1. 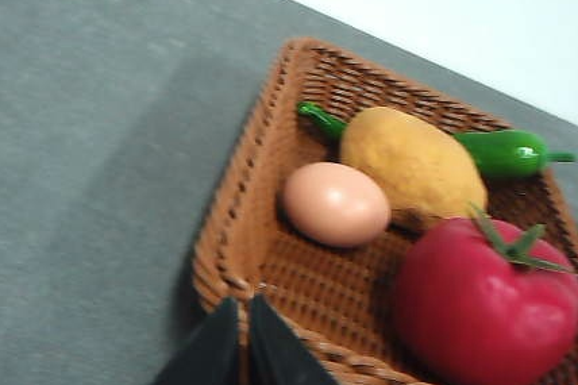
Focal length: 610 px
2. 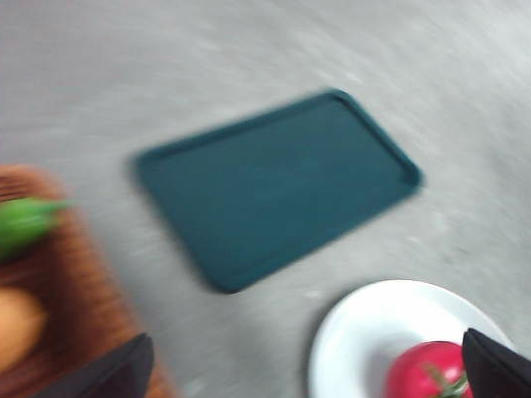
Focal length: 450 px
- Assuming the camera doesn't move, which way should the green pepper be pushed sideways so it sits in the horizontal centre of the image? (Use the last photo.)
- Right.
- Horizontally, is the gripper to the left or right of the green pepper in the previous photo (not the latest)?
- Left.
